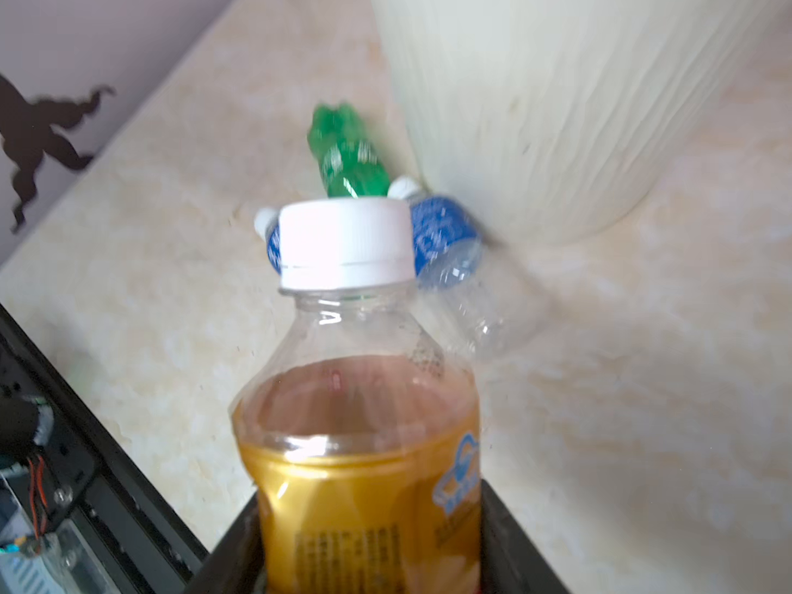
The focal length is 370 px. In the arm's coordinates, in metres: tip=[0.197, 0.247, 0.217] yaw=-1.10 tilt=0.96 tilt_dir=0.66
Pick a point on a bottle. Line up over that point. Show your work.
Bottle: at (342, 531)
Going straight down, the gripper lands at: (368, 500)
Error right in the image ≈ 0.004 m
Error up in the image ≈ -0.004 m
Image right, in the arm's axes = (cos(yaw), sin(yaw)) = (cos(-1.10), sin(-1.10)) = (0.454, -0.891)
Image up, in the arm's axes = (-sin(yaw), cos(yaw)) = (0.891, 0.454)
Move = error right × image right + error up × image up = 0.004 × (0.454, -0.891) + (-0.004) × (0.891, 0.454) = (-0.002, -0.005) m
Target = tip + move = (0.197, 0.247) + (-0.002, -0.005) = (0.195, 0.242) m
Length of the move = √((-0.002)² + (-0.005)²) = 0.005 m
Lined up already (within 0.02 m)? 0.005 < 0.02, so yes
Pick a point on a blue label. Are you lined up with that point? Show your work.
Blue label: at (444, 224)
Going straight down, the gripper lands at: (368, 500)
Error right in the image ≈ 0.024 m
Error up in the image ≈ 0.171 m
Image right, in the arm's axes = (cos(yaw), sin(yaw)) = (cos(-1.10), sin(-1.10)) = (0.454, -0.891)
Image up, in the arm's axes = (-sin(yaw), cos(yaw)) = (0.891, 0.454)
Move = error right × image right + error up × image up = 0.024 × (0.454, -0.891) + 0.171 × (0.891, 0.454) = (0.163, 0.056) m
Target = tip + move = (0.197, 0.247) + (0.163, 0.056) = (0.360, 0.303) m
Length of the move = √(0.163² + 0.056²) = 0.172 m
Lined up (within 0.02 m)? 0.172 ≥ 0.02, so no
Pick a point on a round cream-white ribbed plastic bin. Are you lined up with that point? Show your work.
Round cream-white ribbed plastic bin: at (556, 84)
Going straight down, the gripper lands at: (368, 500)
Error right in the image ≈ 0.085 m
Error up in the image ≈ 0.163 m
Image right, in the arm's axes = (cos(yaw), sin(yaw)) = (cos(-1.10), sin(-1.10)) = (0.454, -0.891)
Image up, in the arm's axes = (-sin(yaw), cos(yaw)) = (0.891, 0.454)
Move = error right × image right + error up × image up = 0.085 × (0.454, -0.891) + 0.163 × (0.891, 0.454) = (0.184, -0.002) m
Target = tip + move = (0.197, 0.247) + (0.184, -0.002) = (0.381, 0.245) m
Length of the move = √(0.184² + (-0.002)²) = 0.184 m
Lined up (within 0.02 m)? 0.184 ≥ 0.02, so no
